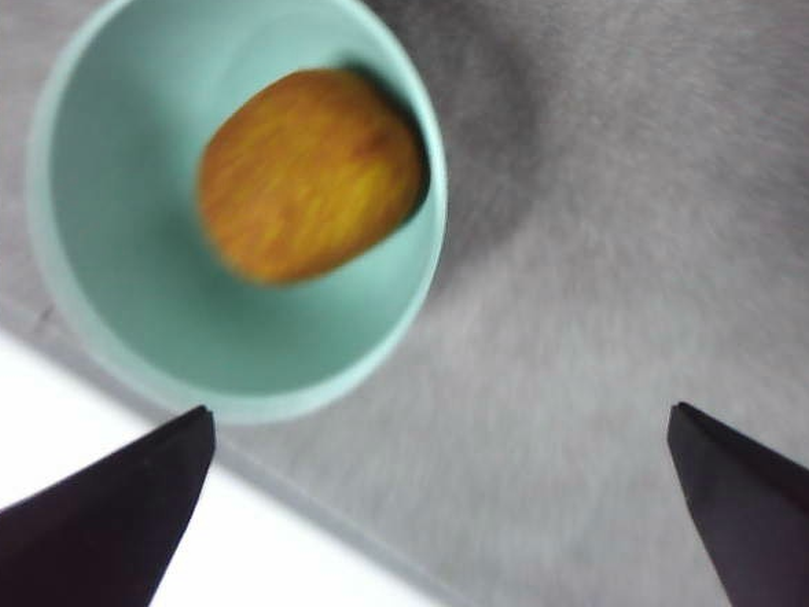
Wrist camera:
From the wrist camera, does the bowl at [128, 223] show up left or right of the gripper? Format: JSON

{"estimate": "left"}

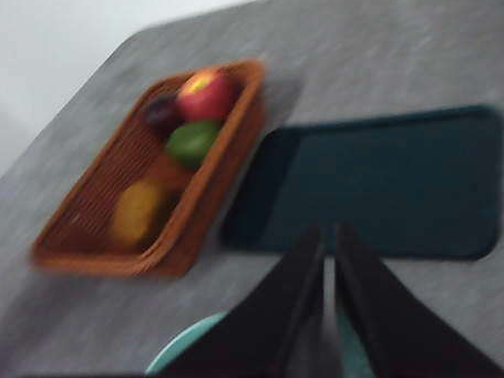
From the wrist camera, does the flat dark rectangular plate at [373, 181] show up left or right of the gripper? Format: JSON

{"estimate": "right"}

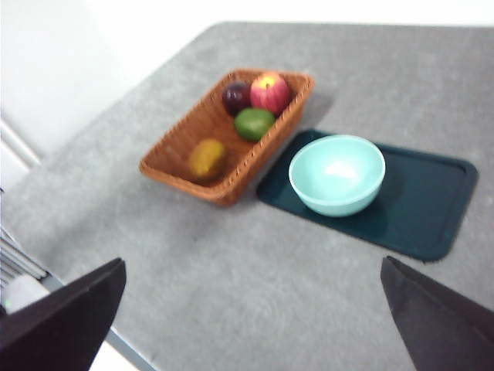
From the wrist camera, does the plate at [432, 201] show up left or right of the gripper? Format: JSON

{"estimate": "right"}

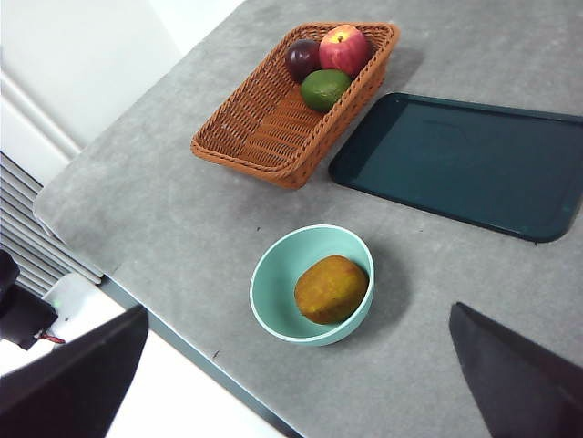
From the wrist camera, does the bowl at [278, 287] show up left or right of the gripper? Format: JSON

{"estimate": "left"}

